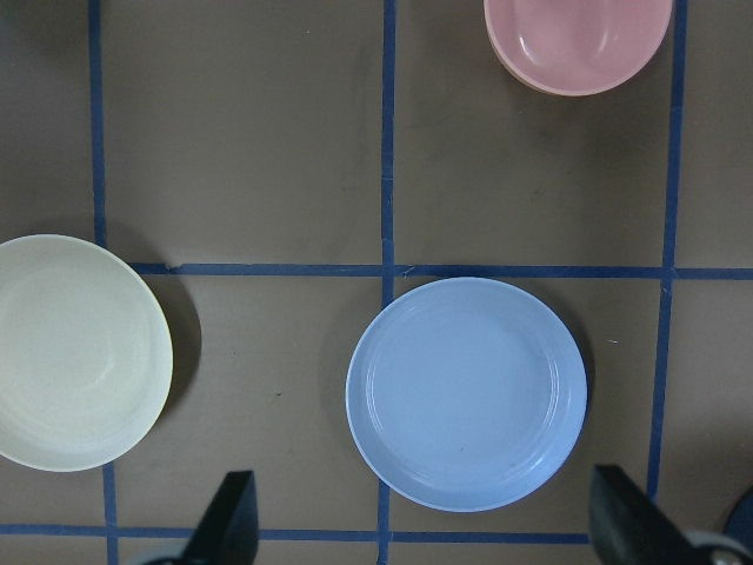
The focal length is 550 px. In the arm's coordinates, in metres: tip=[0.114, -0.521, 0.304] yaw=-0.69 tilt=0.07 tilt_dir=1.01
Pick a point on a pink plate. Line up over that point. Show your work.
Pink plate: pixel (568, 47)
Spot straight below the gripper: (397, 334)
Error right in the image ≈ 0.144 m
Error up in the image ≈ 0.233 m
Image right, in the arm's axes = (cos(yaw), sin(yaw)) = (cos(-0.69), sin(-0.69)) = (0.771, -0.637)
Image up, in the arm's axes = (-sin(yaw), cos(yaw)) = (0.637, 0.771)
Move = error right × image right + error up × image up = 0.144 × (0.771, -0.637) + 0.233 × (0.637, 0.771) = (0.259, 0.088) m
Goal = tip + move = (0.114, -0.521) + (0.259, 0.088) = (0.373, -0.433) m
Distance to move = √(0.259² + 0.088²) = 0.274 m
Lined up to begin with (within 0.02 m)? 0.274 ≥ 0.02, so no
